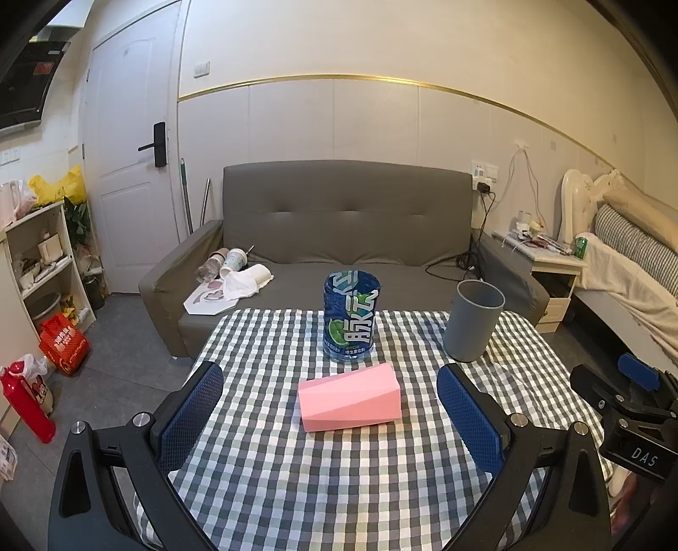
Input: Hey, how wide's the blue labelled bottle @ <351, 317>?
Output: Maybe 62 millimeters.
Input: I need the length of the blue labelled bottle @ <351, 317>.
Output: About 121 millimeters.
Input: Identify the one closer to the camera: the white door @ <122, 170> or the blue labelled bottle @ <351, 317>.
Output: Looks like the blue labelled bottle.
Input: Which is the more faraway one, the grey tufted sofa @ <348, 221> or the pink faceted block @ <350, 396>?
Output: I'd go with the grey tufted sofa.
